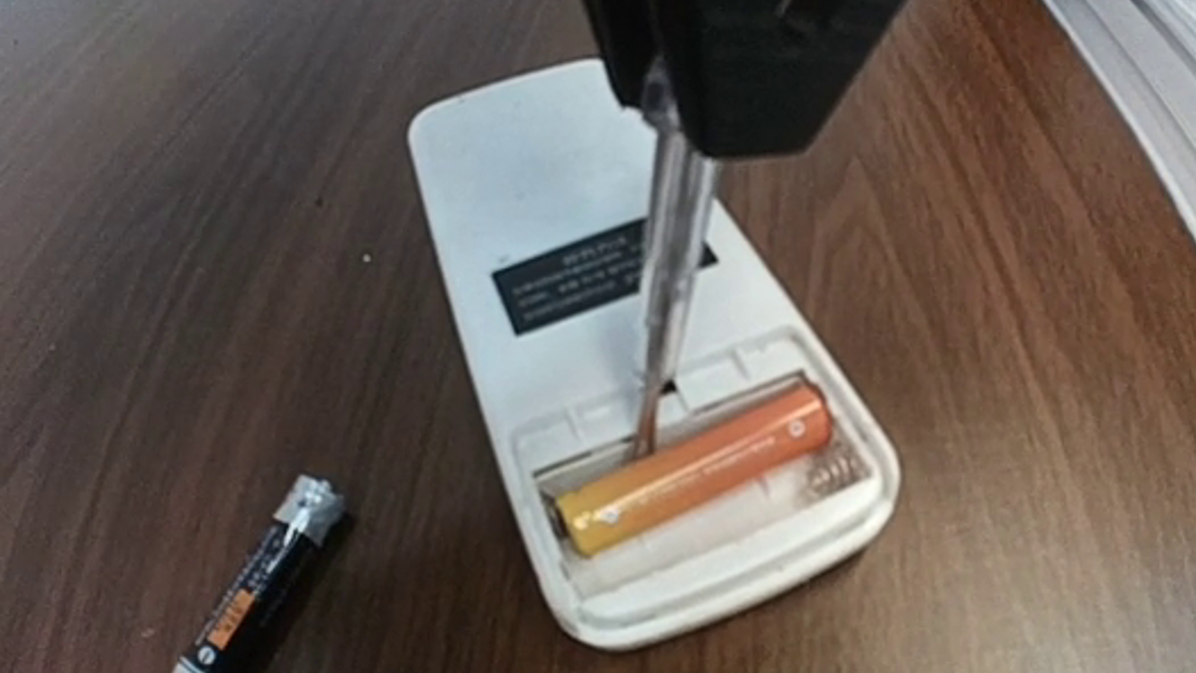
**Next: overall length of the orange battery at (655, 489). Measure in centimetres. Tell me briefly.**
I'd put the orange battery at (655, 489) at 4.2 cm.

